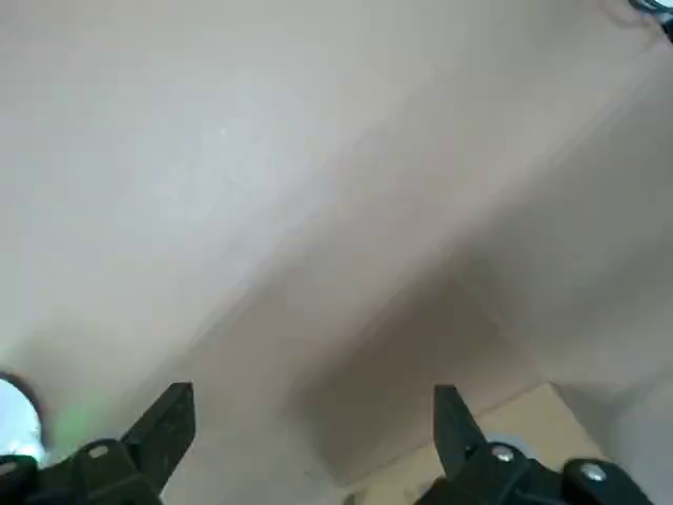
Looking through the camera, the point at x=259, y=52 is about 47.1cm away.
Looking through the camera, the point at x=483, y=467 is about 9.1cm away.
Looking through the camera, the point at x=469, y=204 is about 48.6cm away.
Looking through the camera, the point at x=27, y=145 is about 52.9cm away.
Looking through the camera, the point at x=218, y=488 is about 63.0cm away.
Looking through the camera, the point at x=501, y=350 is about 52.5cm away.
